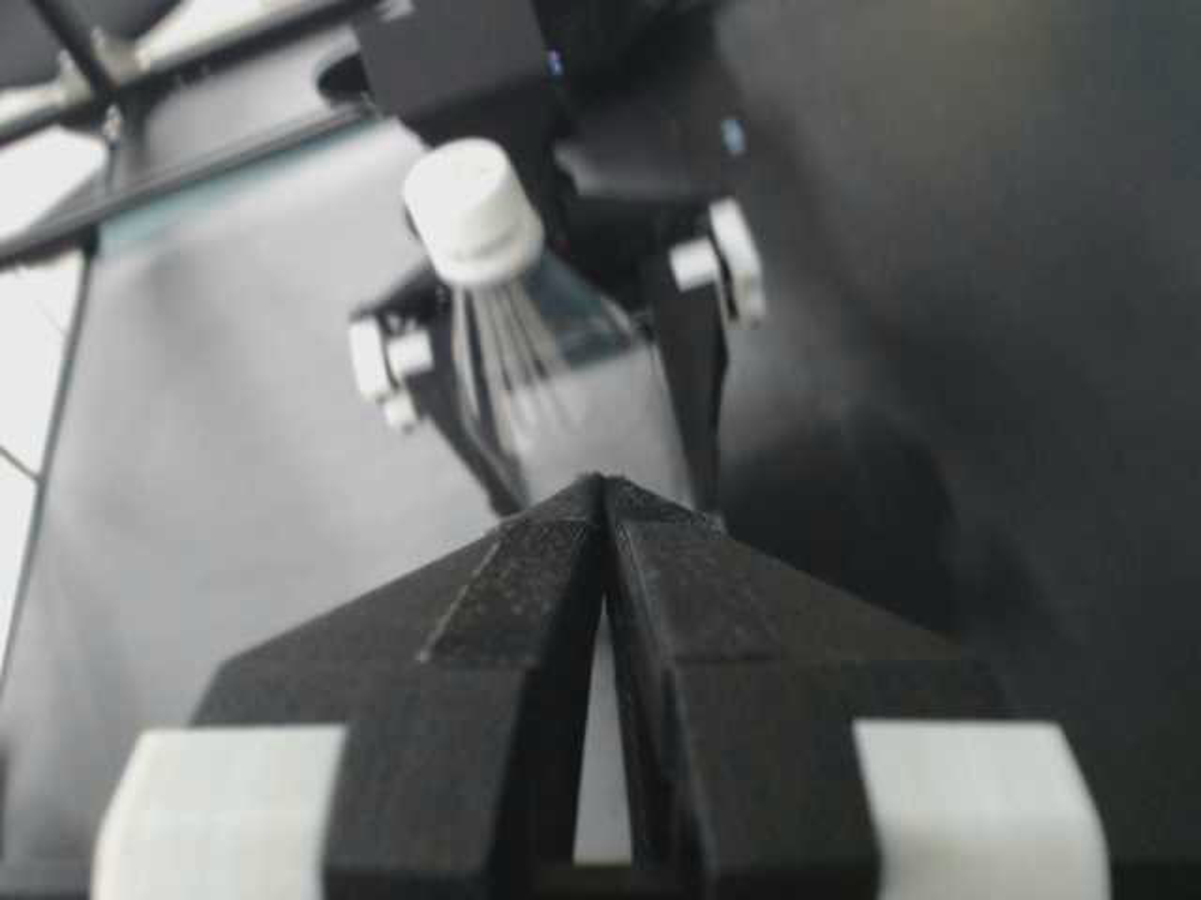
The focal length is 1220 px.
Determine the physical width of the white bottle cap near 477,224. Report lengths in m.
0.031 metres
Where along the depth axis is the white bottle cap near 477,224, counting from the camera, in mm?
331 millimetres
